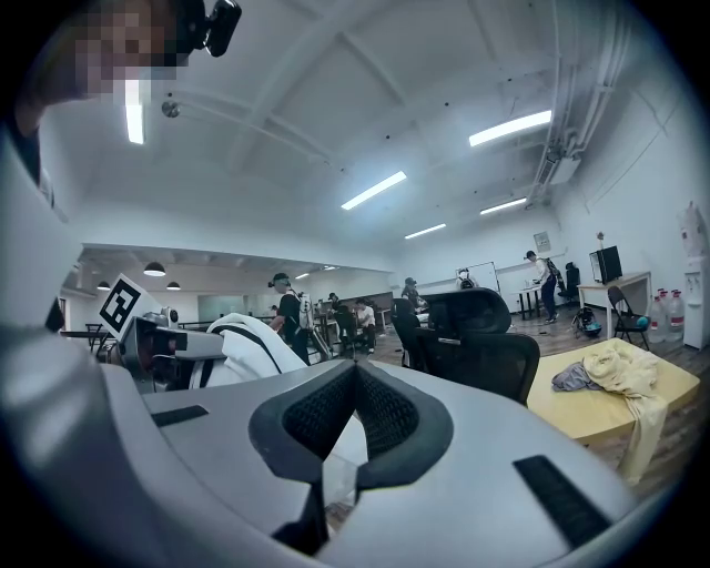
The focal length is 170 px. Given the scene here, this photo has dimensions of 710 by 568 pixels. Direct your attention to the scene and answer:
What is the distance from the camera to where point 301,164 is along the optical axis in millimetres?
2888

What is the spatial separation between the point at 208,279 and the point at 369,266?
6.692m

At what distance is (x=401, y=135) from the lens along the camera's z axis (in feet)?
7.897

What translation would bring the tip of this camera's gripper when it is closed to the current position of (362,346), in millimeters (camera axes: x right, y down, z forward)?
(149, 1450, 3581)

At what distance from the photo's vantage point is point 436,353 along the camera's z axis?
0.663 metres

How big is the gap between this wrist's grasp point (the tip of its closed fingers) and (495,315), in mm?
596

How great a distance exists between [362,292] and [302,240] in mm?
3130

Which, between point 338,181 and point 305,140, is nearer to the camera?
point 305,140

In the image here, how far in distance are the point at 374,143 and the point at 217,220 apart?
3608mm

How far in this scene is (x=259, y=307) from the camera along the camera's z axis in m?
7.392

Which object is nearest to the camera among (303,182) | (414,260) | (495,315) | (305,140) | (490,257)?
(495,315)

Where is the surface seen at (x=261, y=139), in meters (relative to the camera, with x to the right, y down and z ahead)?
(-1.603, -2.405, 2.100)

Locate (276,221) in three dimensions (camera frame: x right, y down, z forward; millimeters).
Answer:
(-2003, -1516, 3877)

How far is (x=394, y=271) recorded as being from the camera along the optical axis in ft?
22.079

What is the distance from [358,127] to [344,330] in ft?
12.938

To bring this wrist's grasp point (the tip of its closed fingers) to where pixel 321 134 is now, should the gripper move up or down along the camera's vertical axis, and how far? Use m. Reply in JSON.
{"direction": "up", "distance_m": 2.559}

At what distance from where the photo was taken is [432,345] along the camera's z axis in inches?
26.64

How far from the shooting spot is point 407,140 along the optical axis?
2.489 meters

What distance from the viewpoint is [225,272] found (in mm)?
6170

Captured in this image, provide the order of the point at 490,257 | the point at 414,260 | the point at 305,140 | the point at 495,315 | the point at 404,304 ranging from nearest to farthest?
the point at 495,315, the point at 404,304, the point at 305,140, the point at 490,257, the point at 414,260

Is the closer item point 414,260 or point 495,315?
point 495,315

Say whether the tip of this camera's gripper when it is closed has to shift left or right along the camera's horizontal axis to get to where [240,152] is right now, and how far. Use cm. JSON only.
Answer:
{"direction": "left", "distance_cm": 208.5}

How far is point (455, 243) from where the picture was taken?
5244mm

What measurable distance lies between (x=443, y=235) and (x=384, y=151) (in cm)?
386.3

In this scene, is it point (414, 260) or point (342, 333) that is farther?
point (414, 260)

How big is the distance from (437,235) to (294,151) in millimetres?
5190

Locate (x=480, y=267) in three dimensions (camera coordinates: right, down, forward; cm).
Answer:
(407.4, -43.3, 472.5)
